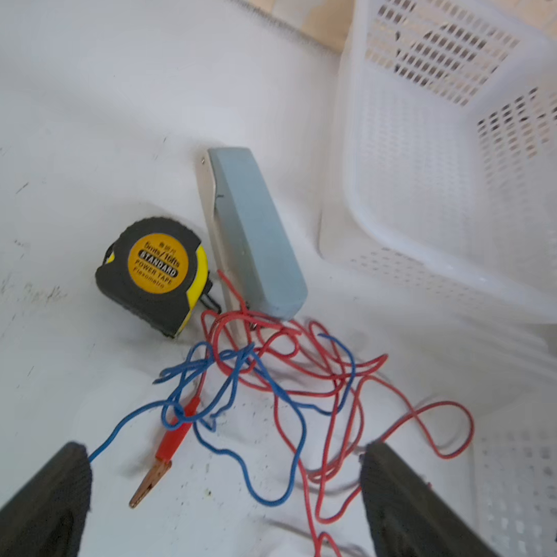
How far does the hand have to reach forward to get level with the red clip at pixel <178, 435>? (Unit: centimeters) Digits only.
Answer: 9.4
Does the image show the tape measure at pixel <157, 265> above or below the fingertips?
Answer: Above
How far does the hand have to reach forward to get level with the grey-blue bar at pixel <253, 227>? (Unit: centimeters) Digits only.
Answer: 16.6
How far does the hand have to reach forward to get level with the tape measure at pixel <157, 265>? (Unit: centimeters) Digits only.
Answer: 15.1
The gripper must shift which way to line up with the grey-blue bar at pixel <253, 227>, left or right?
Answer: right
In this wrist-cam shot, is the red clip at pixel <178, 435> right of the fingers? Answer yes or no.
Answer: No
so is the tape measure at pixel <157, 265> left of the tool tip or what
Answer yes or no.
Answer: Yes
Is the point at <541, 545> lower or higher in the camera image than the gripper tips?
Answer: Lower
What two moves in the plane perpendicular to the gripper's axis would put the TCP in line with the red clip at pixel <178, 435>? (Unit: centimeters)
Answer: left by 3.0, down by 10.5
